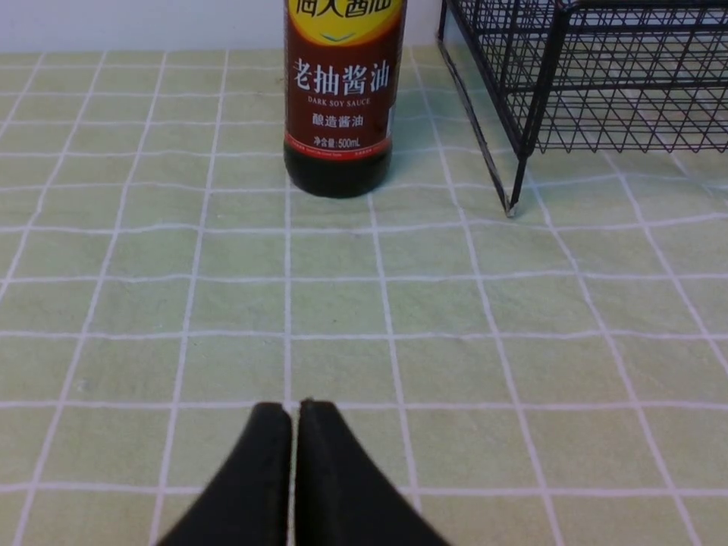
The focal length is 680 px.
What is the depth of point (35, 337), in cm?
32.7
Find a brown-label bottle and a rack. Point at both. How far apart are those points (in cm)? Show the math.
Brown-label bottle: pixel (345, 32), depth ≈ 33.3 cm
Rack: pixel (638, 101), depth ≈ 46.3 cm
Difference across the image ≈ 20.9 cm
Depth difference = 46.3 - 33.3 = 13.0 cm
Straight-line distance = √(difference across the image² + depth difference²) = √(20.9² + 13.0²) = 24.6 cm
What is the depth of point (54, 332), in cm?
32.9
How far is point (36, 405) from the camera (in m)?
0.297
